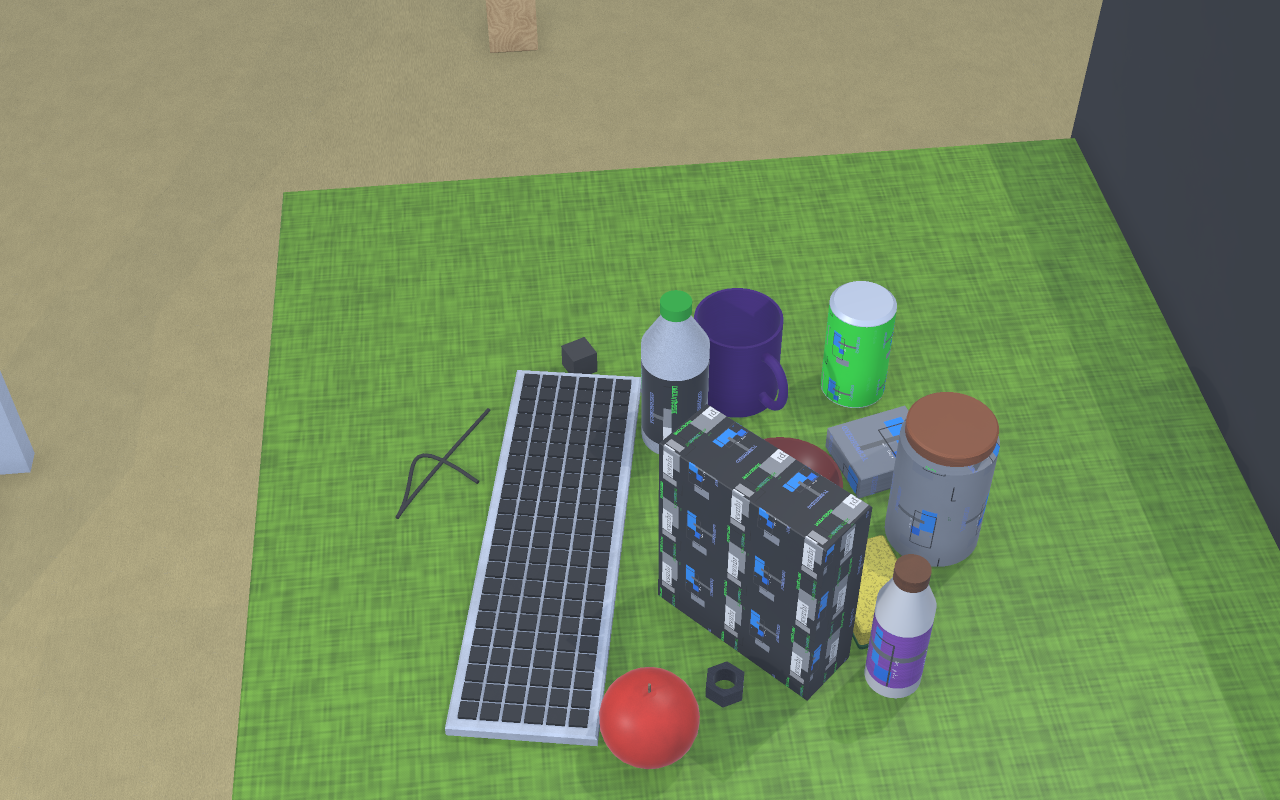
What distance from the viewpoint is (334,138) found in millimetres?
3349

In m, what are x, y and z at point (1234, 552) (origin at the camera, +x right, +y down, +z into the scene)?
(0.559, 0.143, 1.478)

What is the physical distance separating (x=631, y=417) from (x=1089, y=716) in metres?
0.524

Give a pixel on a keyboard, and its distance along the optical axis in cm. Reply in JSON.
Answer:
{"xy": [549, 563], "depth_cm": 145.2}

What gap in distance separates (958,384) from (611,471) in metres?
0.383

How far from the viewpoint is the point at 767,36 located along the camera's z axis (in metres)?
3.613

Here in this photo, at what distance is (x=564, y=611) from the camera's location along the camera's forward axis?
141.3 centimetres

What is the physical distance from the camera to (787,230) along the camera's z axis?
1.809m

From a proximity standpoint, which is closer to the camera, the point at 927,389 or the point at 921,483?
the point at 921,483

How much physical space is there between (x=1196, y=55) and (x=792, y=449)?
56.7 cm

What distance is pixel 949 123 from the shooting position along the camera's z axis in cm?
337.6

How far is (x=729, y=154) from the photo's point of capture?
10.839 feet

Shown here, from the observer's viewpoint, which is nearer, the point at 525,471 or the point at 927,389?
the point at 525,471

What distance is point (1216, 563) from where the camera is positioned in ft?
4.819

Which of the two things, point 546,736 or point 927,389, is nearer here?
point 546,736

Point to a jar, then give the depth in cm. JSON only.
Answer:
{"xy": [942, 477], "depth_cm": 137.2}

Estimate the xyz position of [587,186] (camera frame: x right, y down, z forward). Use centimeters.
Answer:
(-6.2, -25.4, 186.8)

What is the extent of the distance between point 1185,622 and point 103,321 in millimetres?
2173

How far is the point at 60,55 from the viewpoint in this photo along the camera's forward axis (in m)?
3.573
